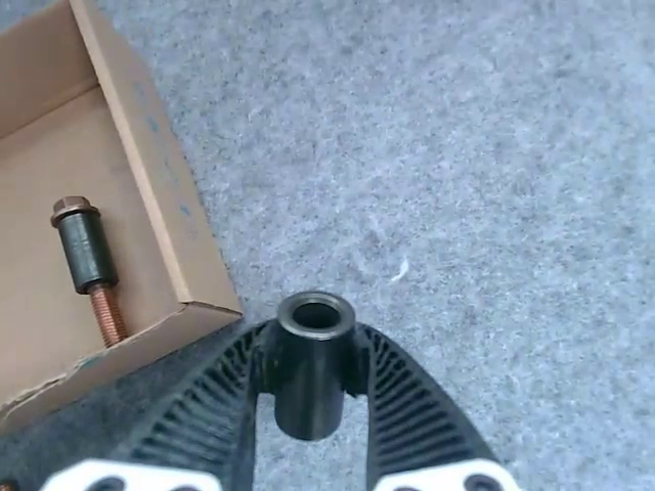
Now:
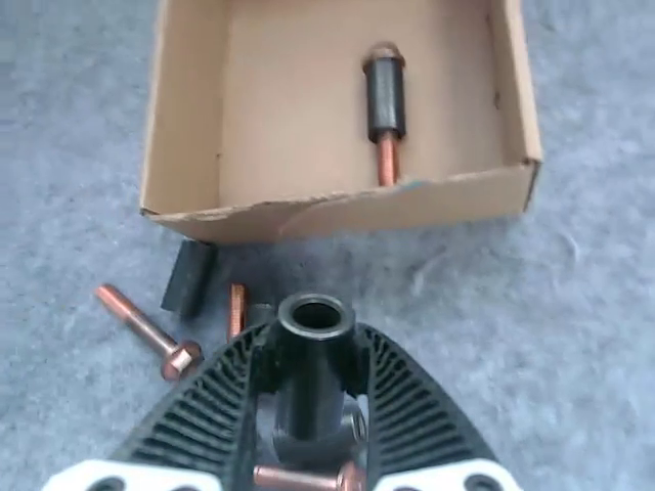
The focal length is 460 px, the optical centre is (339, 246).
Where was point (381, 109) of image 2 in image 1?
[80, 267]
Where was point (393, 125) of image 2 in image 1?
[97, 277]
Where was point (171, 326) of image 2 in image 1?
out of view
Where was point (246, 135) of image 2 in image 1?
out of view
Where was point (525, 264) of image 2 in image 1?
hidden
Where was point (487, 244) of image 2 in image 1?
hidden
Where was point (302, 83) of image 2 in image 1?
[12, 250]
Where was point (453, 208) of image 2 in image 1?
[169, 341]
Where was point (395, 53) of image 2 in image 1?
[84, 205]
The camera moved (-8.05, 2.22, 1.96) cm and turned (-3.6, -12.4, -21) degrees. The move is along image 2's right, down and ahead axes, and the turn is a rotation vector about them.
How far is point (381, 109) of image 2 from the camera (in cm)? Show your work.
Same point in image 1: (80, 267)
Lens distortion: small
Without the rotation = (80, 267) rotated by (3.6, 12.4, 21) degrees = (209, 169)
Shift in x = 209 - 381 = -172 px
Pixels from centre = 209 - 339 = -130 px
Depth = (focal length * move right - pixels from centre * move ahead) / shift = (460 * (-8.05) - (-130) * 1.96) / (-172) = (-3703 - (-254.8)) / (-172) = -3448.2 / (-172) = 20.0 cm
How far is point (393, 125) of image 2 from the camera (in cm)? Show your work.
Same point in image 1: (97, 277)
Lens distortion: small
Without the rotation = (97, 277) rotated by (3.6, 12.4, 21) degrees = (220, 183)
Shift in x = 220 - 393 = -173 px
Pixels from centre = 220 - 339 = -119 px
Depth = (focal length * move right - pixels from centre * move ahead) / shift = (460 * (-8.05) - (-119) * 1.96) / (-173) = (-3703 - (-233.24)) / (-173) = -3469.76 / (-173) = 20.1 cm
